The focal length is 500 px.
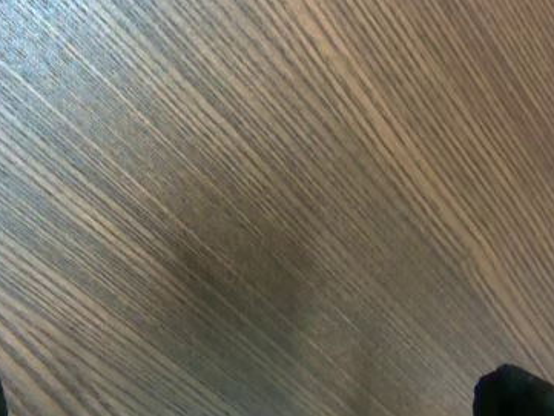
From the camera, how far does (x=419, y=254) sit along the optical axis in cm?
18.4

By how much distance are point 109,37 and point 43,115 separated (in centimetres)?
3.0

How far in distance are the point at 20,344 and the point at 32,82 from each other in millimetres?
79

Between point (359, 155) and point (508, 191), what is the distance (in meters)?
0.06

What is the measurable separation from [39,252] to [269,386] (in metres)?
0.09

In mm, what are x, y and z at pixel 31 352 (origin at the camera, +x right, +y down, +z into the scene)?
(-76, 45, 149)

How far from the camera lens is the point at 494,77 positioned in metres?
0.18

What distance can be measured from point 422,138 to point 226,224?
75 millimetres

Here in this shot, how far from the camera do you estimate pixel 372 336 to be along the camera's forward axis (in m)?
0.18

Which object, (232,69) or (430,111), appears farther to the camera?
(430,111)

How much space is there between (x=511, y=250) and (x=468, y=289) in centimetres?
2.3

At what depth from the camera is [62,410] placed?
0.15 m

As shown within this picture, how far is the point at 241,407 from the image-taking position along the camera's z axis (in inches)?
6.79

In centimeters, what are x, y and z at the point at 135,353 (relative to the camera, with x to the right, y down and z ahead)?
(-4.6, 4.7, 15.9)

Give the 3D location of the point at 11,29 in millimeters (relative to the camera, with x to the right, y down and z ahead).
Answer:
(-74, -50, 135)

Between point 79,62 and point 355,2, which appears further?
point 355,2

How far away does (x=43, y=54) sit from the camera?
0.454ft

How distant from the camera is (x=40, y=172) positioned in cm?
14.3

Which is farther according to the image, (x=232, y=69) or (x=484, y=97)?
(x=484, y=97)

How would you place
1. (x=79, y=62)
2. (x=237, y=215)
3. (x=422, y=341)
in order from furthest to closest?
(x=422, y=341)
(x=237, y=215)
(x=79, y=62)

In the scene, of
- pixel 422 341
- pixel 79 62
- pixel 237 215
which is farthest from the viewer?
pixel 422 341

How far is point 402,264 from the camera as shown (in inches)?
7.21

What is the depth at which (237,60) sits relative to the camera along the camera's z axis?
154 mm
